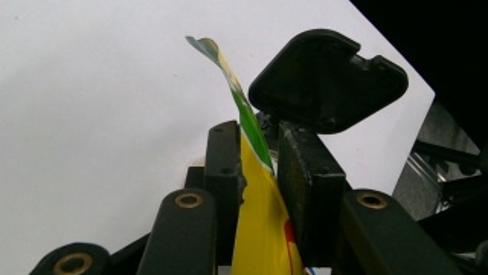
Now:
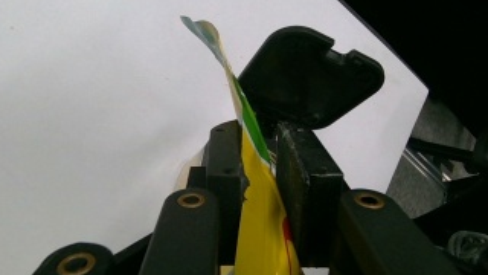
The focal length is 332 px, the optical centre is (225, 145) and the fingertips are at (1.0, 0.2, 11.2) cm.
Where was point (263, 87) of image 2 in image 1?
[279, 90]
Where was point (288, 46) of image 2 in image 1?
[312, 49]
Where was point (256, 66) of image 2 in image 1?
[276, 68]
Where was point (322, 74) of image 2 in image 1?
[342, 78]
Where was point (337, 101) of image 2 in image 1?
[356, 106]
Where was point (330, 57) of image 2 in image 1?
[354, 62]
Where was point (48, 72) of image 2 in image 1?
[53, 65]
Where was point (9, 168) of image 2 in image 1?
[12, 165]
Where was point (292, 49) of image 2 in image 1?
[315, 52]
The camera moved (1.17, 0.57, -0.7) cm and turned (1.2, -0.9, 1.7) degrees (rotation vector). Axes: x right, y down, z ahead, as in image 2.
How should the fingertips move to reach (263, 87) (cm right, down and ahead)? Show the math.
Same point in image 1: (279, 90)
Lens distortion: small
With the camera's turn undone = (279, 90) rotated by (-1.2, 0.9, -1.7) degrees = (283, 95)
Disparity in x = 283 - 263 = 20 px
Pixels from centre = 283 - 225 = 58 px
Depth = (focal length * move right - pixels from centre * move ahead) / disparity = (332 * 1.17 - 58 * (-0.7)) / 20 = (388.44 - (-40.6)) / 20 = 429.04 / 20 = 21.5 cm
Right of the camera = (x - centre x) * depth / focal length = (263 - 225) * 21.5 / 332 = 2.5 cm
Down from the camera = (y - centre y) * depth / focal length = (87 - 145) * 21.5 / 332 = -3.8 cm
From the fingertips = (right, down, depth) - fingertips = (2.5, -3.8, 21.5) - (1.0, 0.2, 11.2) = (1.5, -4.0, 10.3) cm
Would closing now pinch that exact spot? no
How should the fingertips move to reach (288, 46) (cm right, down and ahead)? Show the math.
Same point in image 1: (312, 49)
Lens distortion: small
With the camera's turn undone = (312, 49) rotated by (-1.2, 0.9, -1.7) degrees = (314, 54)
Disparity in x = 314 - 288 = 26 px
Pixels from centre = 314 - 225 = 89 px
Depth = (focal length * move right - pixels from centre * move ahead) / disparity = (332 * 1.17 - 89 * (-0.7)) / 26 = (388.44 - (-62.3)) / 26 = 450.74 / 26 = 17.3 cm
Right of the camera = (x - centre x) * depth / focal length = (288 - 225) * 17.3 / 332 = 3.3 cm
Down from the camera = (y - centre y) * depth / focal length = (46 - 145) * 17.3 / 332 = -5.2 cm
From the fingertips = (right, down, depth) - fingertips = (3.3, -5.2, 17.3) - (1.0, 0.2, 11.2) = (2.3, -5.4, 6.1) cm
Would closing now pinch that exact spot? no
